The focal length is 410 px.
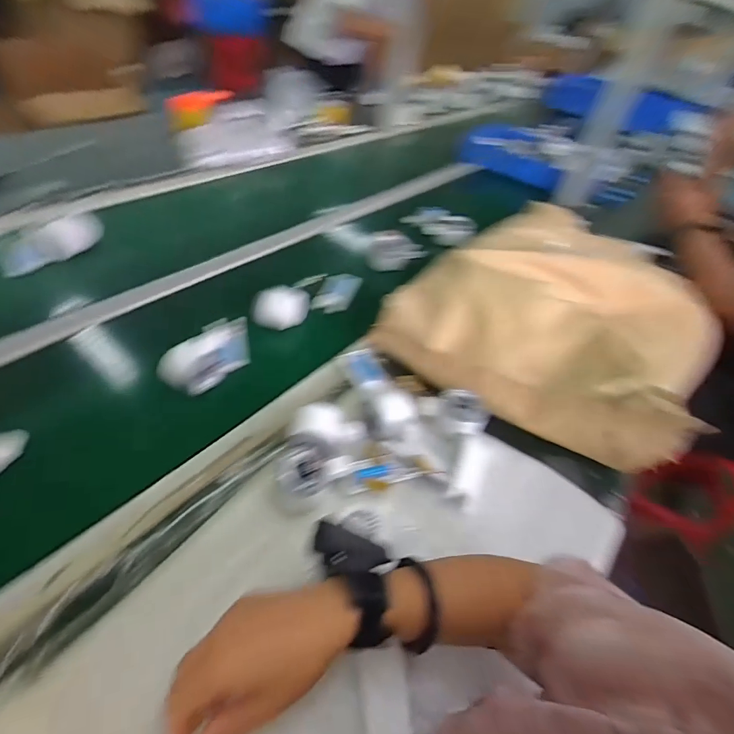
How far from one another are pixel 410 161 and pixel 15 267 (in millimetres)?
1363

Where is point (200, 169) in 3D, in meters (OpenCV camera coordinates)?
(-0.420, -0.500, 1.042)

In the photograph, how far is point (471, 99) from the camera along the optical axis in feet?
6.354

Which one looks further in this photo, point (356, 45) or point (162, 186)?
point (356, 45)

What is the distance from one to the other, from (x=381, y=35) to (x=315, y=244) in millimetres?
1709

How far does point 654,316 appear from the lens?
735 mm

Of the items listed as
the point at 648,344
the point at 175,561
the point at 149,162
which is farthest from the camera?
the point at 149,162

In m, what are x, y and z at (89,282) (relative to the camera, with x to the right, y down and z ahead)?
(-0.511, -0.156, 0.760)

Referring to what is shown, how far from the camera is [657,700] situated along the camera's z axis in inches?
7.60

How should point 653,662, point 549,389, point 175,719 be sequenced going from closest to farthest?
point 653,662, point 175,719, point 549,389

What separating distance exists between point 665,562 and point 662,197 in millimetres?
923

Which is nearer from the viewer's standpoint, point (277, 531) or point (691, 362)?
point (277, 531)

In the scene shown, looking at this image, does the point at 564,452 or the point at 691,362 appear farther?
the point at 691,362

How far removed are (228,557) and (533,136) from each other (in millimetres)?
1438

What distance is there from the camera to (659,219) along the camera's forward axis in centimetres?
111.1

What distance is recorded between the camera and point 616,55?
200.5cm

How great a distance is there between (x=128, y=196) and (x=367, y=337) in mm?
673

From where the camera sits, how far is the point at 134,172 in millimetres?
1162

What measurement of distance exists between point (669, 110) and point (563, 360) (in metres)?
2.229

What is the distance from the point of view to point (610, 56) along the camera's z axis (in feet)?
6.703

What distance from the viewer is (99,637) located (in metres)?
0.375

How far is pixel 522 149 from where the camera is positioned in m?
1.304

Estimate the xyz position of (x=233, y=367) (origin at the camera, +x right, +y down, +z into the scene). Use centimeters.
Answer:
(-19.9, 0.1, 61.6)
